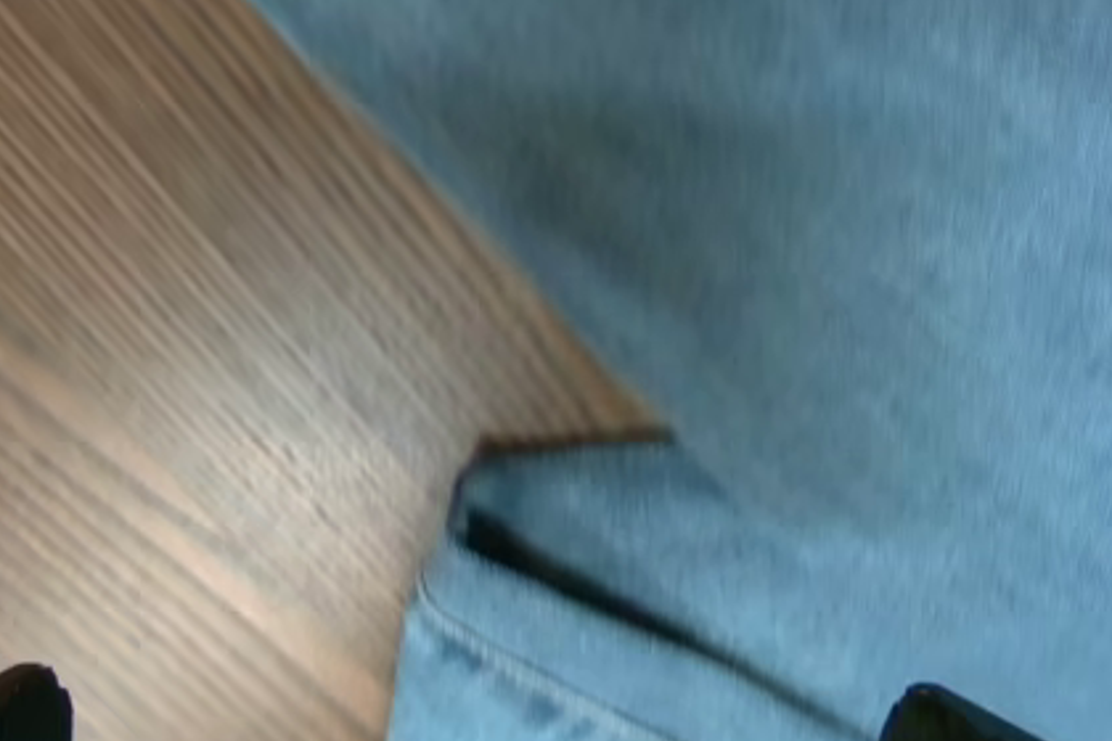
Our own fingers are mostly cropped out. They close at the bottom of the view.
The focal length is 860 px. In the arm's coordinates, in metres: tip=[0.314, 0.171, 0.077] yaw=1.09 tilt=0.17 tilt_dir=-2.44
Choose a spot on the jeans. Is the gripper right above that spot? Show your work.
Jeans: pixel (893, 181)
Where the gripper would land: (544, 421)
Offset right in the picture ~ 0.058 m
Offset up in the picture ~ 0.049 m
Picture right, in the arm's axes = (cos(yaw), sin(yaw)) = (cos(1.09), sin(1.09)) = (0.462, 0.887)
Picture up, in the arm's axes = (-sin(yaw), cos(yaw)) = (-0.887, 0.462)
Move = offset right * picture right + offset up * picture up = 0.058 * (0.462, 0.887) + 0.049 * (-0.887, 0.462) = (-0.017, 0.074) m
Goal = tip + move = (0.314, 0.171) + (-0.017, 0.074) = (0.297, 0.245) m
Distance to move = sqrt((-0.017)**2 + 0.074**2) = 0.076 m
Lined up (within 0.02 m)? 0.076 >= 0.02, so no
